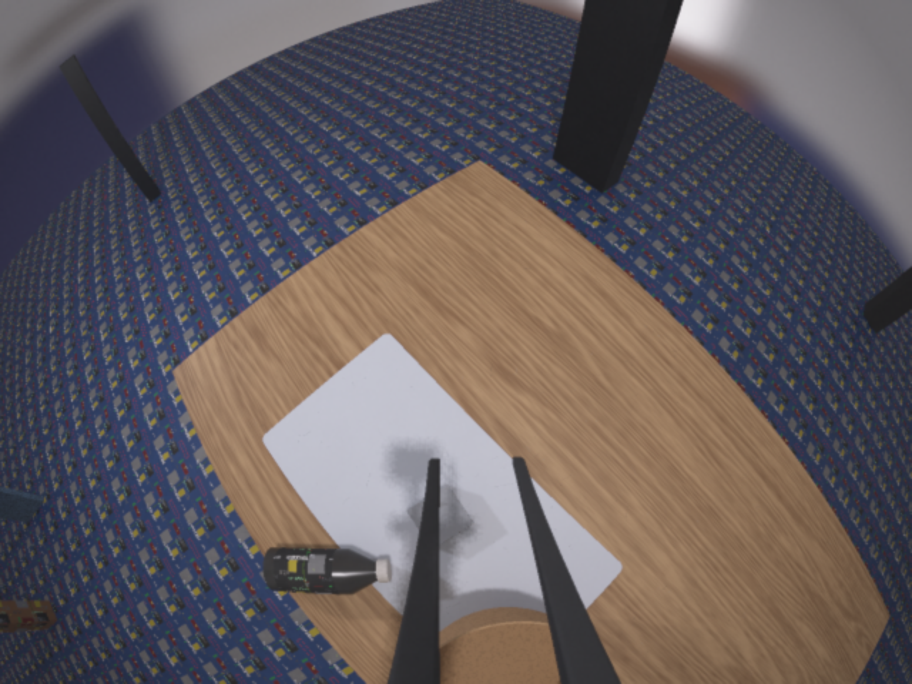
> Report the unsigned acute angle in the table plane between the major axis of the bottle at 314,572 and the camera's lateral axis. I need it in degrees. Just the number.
7
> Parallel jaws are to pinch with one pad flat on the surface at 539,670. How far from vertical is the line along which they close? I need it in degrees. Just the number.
0
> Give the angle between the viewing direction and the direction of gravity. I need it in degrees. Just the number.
25
